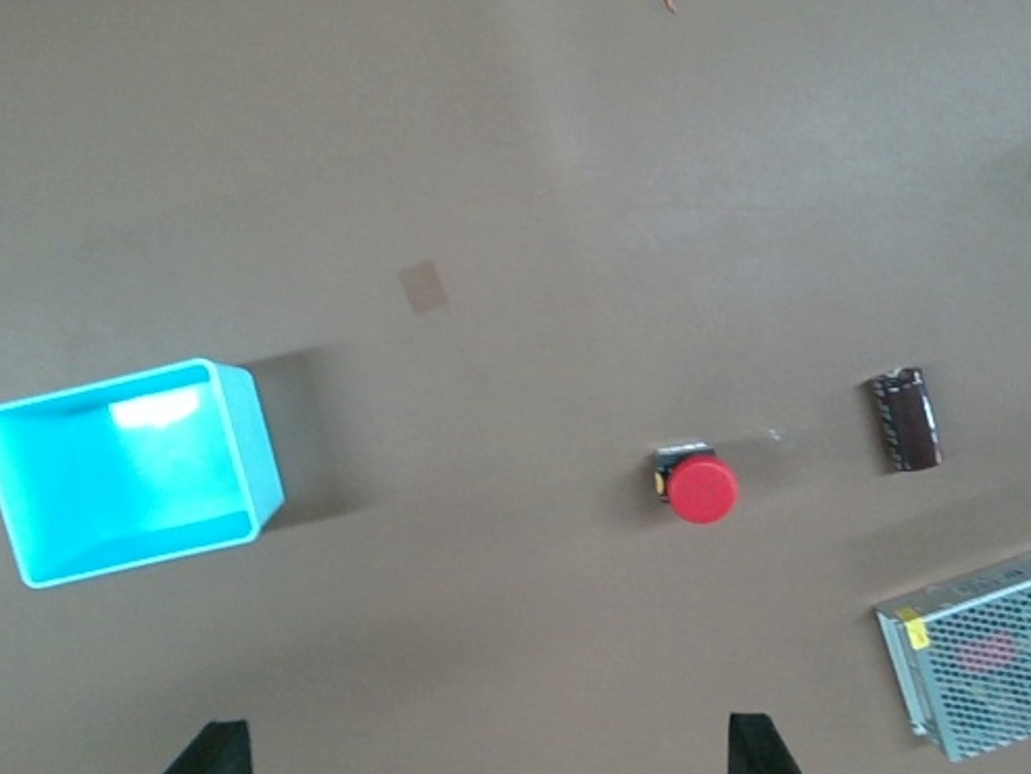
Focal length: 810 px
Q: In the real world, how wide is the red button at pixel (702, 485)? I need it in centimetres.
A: Close to 4.0 cm.
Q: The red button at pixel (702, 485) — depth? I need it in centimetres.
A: The camera is 45.5 cm from the red button at pixel (702, 485).
